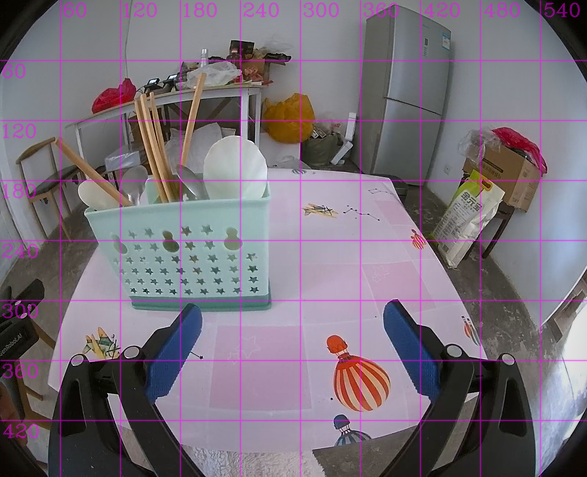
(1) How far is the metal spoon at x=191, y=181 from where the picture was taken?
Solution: The metal spoon at x=191, y=181 is at a depth of 18.7 cm.
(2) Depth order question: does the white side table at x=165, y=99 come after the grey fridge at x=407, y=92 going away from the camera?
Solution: No
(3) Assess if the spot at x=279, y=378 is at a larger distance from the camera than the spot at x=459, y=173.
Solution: No
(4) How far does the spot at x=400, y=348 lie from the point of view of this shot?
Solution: In camera coordinates, the spot at x=400, y=348 has a depth of 8.3 cm.
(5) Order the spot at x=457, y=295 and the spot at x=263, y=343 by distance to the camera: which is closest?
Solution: In the comparison between the spot at x=457, y=295 and the spot at x=263, y=343, the closer to the camera is the spot at x=263, y=343.
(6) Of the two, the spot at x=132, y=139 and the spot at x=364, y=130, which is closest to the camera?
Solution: Between the spot at x=132, y=139 and the spot at x=364, y=130, the one more in the foreground is the spot at x=132, y=139.
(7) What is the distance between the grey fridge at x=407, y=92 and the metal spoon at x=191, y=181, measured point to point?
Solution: The vector from the grey fridge at x=407, y=92 to the metal spoon at x=191, y=181 has a length of 189.2 cm.
